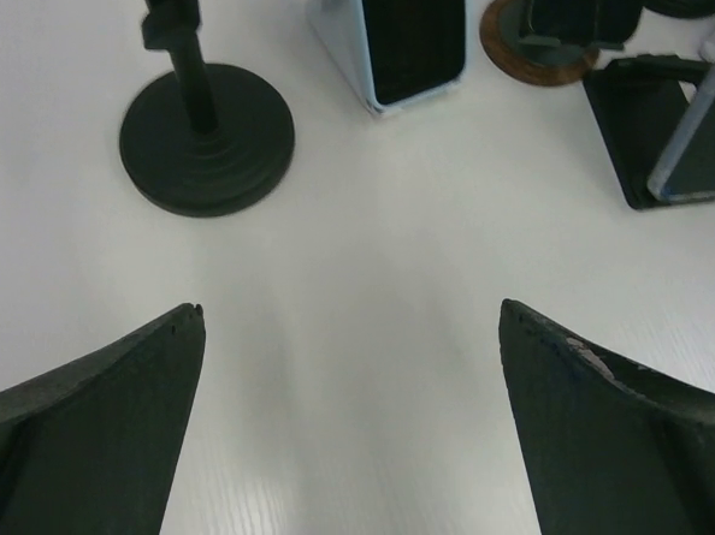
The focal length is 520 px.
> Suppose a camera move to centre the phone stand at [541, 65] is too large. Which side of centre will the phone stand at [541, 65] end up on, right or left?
left
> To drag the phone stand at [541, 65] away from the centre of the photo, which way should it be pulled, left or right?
right
